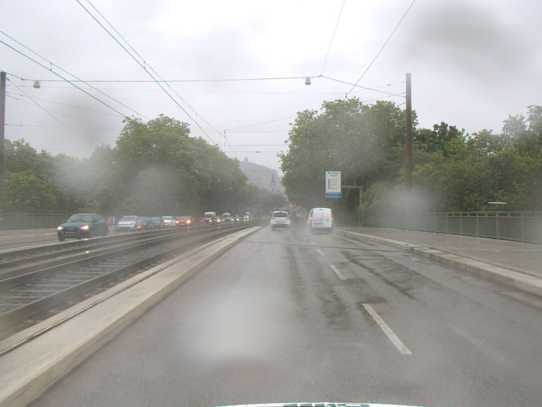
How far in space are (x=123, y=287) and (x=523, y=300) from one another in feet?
21.2

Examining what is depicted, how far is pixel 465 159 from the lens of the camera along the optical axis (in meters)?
55.6

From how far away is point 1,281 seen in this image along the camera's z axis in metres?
10.6

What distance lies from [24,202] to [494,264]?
169 ft

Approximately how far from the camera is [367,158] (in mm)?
65171

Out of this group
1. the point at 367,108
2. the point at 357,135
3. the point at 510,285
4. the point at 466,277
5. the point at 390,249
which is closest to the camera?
the point at 510,285

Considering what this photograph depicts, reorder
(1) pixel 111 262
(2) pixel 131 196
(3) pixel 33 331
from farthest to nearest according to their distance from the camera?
1. (2) pixel 131 196
2. (1) pixel 111 262
3. (3) pixel 33 331

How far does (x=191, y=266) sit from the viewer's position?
39.6ft

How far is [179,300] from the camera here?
8.65 meters

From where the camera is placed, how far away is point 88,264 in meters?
13.4

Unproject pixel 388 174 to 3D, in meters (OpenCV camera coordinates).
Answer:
(14.29, -3.30, 65.81)

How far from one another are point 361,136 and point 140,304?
2342 inches

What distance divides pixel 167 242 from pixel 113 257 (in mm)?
7098

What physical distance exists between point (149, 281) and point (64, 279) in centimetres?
280

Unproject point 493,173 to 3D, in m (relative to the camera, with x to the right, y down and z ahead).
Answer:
(19.42, -2.46, 46.98)

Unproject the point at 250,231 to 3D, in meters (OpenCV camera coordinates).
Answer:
(-1.23, 1.60, 33.24)

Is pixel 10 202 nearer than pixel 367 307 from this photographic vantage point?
No

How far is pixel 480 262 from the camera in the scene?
13.2 metres

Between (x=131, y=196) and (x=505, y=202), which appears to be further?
(x=131, y=196)

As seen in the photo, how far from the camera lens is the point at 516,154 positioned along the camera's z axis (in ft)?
166

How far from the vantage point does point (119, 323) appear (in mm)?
6446

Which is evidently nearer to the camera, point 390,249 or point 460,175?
point 390,249

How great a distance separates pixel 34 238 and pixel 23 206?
2303cm
